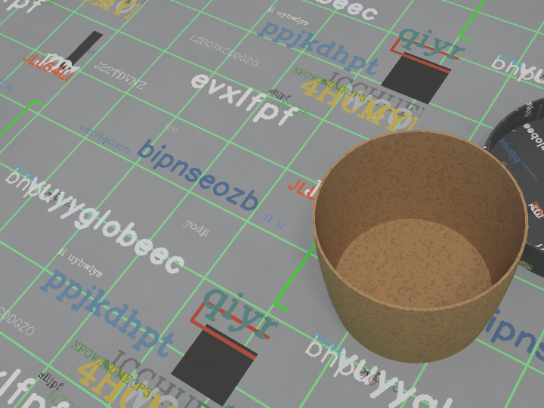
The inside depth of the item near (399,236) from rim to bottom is 6 cm.
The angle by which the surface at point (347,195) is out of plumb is 4 deg.
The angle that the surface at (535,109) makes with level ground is 90 deg.
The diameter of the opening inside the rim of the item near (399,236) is 8 cm.
